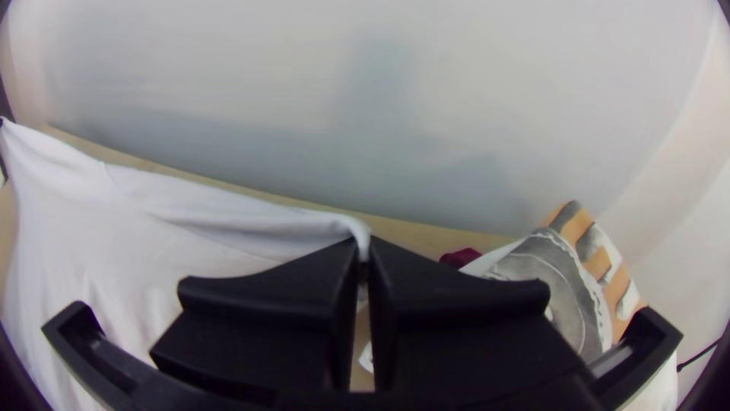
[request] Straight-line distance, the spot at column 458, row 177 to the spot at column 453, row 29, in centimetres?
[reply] 21.2 centimetres
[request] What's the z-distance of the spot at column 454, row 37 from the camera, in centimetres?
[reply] 22.4 centimetres
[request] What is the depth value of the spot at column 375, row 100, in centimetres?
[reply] 28.3 centimetres
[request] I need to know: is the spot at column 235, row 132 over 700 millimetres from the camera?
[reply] nope
